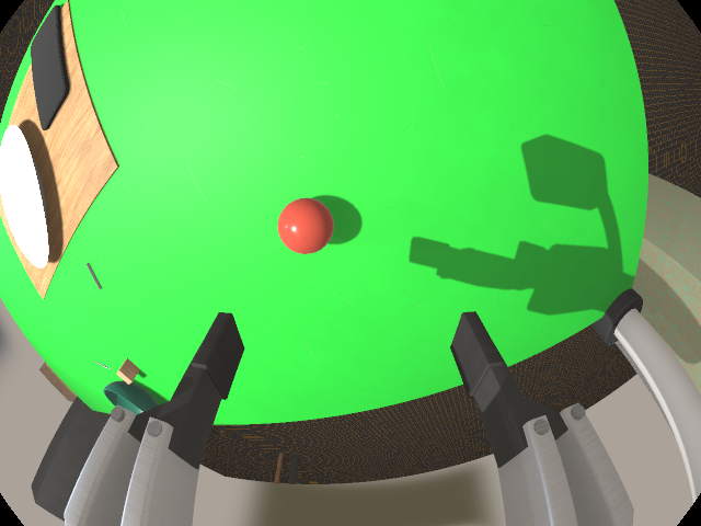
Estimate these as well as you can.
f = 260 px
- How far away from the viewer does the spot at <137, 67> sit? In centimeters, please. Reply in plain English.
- From where the picture was taken, the spot at <137, 67> is about 11.8 cm away.
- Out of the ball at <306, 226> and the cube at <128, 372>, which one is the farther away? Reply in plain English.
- Looking at the ball at <306, 226> and the cube at <128, 372>, the one further back is the cube.
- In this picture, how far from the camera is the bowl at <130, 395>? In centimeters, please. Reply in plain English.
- The estimated depth of the bowl at <130, 395> from the camera is 30.1 cm.
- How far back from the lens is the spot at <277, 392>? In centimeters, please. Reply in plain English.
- The distance between the lens and the spot at <277, 392> is 30.4 cm.
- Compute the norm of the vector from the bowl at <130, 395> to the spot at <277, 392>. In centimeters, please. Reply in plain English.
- The spot at <277, 392> lies at a distance from the bowl at <130, 395> of about 29.8 cm.
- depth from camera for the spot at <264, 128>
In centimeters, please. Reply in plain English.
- Seen from the camera, the spot at <264, 128> lies at a depth of 15.4 cm.
